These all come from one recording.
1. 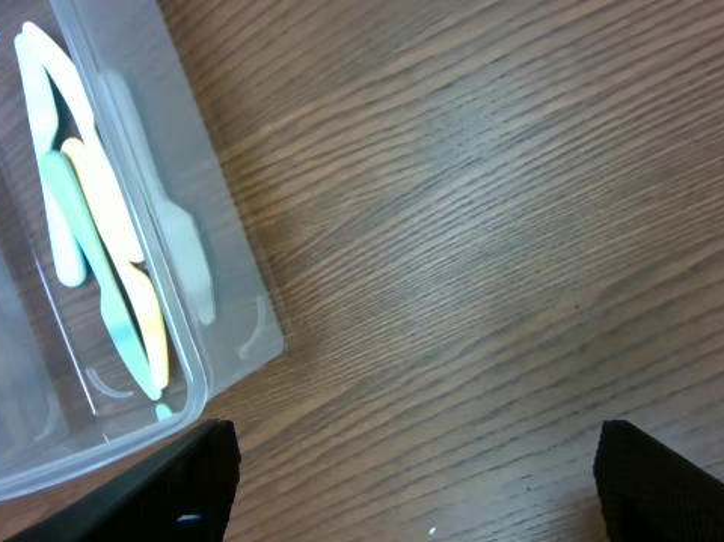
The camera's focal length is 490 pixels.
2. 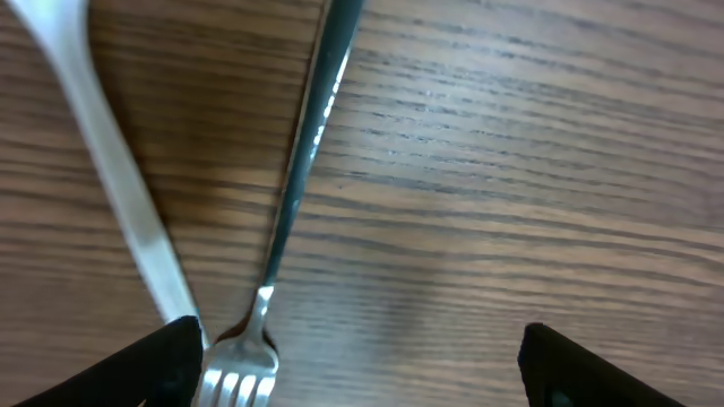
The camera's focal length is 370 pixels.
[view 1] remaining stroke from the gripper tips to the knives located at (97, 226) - 22.8 cm.
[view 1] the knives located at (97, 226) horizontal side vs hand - Left.
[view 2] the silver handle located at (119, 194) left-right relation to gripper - Left.
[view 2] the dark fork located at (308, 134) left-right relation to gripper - Left.
